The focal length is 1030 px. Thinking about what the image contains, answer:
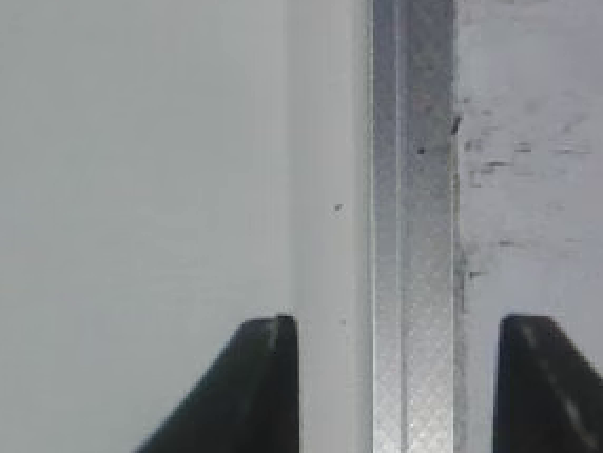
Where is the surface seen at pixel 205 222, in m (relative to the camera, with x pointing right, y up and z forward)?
(-0.022, 0.001, 0.247)

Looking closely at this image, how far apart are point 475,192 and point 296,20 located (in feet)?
0.189

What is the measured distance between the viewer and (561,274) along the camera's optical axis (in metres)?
0.244

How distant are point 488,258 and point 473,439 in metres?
0.046

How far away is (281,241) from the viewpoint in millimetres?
247

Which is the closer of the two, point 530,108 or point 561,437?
point 561,437

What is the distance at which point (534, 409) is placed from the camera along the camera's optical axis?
97mm

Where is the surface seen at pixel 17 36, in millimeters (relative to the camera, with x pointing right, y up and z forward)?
(-63, 43, 236)

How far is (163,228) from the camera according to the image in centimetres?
24.7

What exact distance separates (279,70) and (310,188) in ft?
0.094

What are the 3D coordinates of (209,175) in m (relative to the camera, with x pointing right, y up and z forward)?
(-0.021, 0.012, 0.243)

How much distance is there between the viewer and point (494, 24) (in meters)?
0.228

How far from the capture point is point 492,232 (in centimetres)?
24.2

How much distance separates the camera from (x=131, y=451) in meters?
0.264

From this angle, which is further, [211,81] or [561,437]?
[211,81]

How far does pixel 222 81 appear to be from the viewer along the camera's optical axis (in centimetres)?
23.7

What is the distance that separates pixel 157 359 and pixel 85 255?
3.0cm

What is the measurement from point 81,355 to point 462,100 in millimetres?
109

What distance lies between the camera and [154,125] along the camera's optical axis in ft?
0.789

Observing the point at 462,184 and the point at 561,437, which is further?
the point at 462,184

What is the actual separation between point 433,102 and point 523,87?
0.069ft
